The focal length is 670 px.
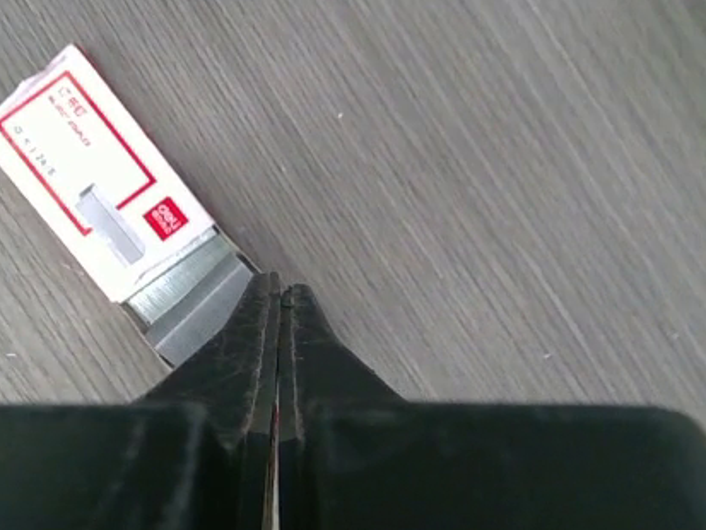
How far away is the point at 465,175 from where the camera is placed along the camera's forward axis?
0.227 metres

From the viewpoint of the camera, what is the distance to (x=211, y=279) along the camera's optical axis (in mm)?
197

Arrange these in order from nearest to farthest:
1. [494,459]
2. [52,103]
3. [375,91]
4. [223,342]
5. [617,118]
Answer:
1. [494,459]
2. [223,342]
3. [52,103]
4. [375,91]
5. [617,118]

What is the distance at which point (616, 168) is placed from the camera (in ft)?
0.787

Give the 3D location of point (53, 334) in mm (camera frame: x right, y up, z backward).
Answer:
(-91, -21, -197)

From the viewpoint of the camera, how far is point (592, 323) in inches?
9.39

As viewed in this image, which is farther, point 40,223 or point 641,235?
point 641,235

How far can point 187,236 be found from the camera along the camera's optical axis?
0.195m

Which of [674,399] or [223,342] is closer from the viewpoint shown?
[223,342]

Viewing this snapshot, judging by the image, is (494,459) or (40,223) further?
(40,223)

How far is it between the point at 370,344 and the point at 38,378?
0.338ft

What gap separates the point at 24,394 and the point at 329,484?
0.623ft

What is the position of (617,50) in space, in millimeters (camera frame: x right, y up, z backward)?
(93, 76, -239)

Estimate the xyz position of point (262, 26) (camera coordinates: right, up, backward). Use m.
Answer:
(-0.029, 0.077, -0.210)

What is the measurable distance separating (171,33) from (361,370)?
0.497 ft

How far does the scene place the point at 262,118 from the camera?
211mm

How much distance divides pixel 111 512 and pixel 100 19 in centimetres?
20.1

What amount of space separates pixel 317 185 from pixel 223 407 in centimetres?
14.3

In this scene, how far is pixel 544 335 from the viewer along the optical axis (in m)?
0.234

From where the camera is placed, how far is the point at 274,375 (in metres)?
0.092

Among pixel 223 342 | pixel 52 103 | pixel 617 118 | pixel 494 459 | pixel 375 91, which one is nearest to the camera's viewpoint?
pixel 494 459

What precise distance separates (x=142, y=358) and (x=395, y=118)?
11.2cm

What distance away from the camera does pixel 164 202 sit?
193 mm
